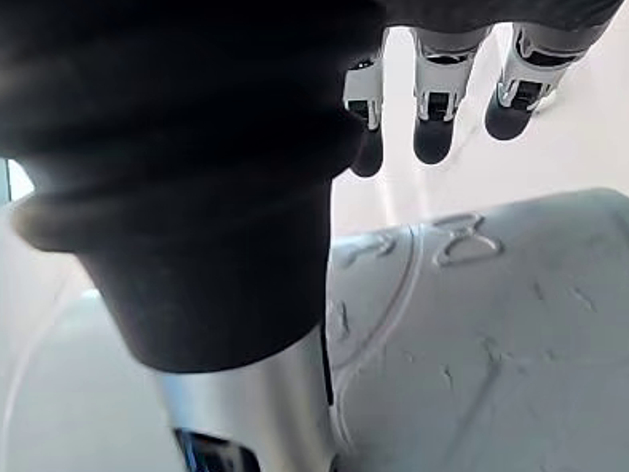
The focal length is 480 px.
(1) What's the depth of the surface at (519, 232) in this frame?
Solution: I'd say 9.4 cm.
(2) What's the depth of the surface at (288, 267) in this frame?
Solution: I'd say 6.1 cm.
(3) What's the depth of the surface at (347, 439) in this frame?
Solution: I'd say 8.9 cm.
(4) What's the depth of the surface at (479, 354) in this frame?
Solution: I'd say 8.7 cm.
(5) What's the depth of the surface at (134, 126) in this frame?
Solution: I'd say 4.9 cm.
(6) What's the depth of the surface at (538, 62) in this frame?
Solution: I'd say 13.6 cm.
